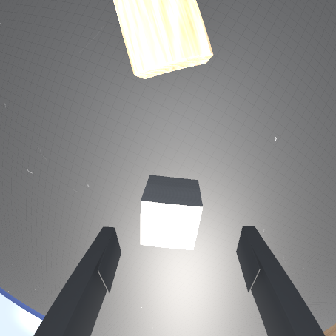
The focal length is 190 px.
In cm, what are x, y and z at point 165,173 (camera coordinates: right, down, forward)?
(-0.2, 0.5, 16.1)

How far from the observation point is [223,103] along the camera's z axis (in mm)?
136

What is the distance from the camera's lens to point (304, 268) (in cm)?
20.5

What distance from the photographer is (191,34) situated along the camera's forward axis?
3.48 inches

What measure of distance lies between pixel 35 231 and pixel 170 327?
296mm

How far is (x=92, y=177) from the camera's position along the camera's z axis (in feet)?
0.55

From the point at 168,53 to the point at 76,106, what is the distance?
0.09 meters

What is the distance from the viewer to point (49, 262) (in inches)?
9.02

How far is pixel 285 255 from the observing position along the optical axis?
0.19 meters

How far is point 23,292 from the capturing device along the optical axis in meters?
0.30

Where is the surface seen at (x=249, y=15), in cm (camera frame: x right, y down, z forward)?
(6.1, -11.8, 10.7)

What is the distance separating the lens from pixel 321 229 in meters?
0.18

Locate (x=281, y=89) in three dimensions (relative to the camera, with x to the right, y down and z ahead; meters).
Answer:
(0.090, -0.064, 0.127)

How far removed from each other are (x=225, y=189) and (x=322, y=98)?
0.12m

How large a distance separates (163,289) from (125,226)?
0.12m

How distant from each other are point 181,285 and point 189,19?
0.899 feet

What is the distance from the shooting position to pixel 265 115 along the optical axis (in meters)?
0.14
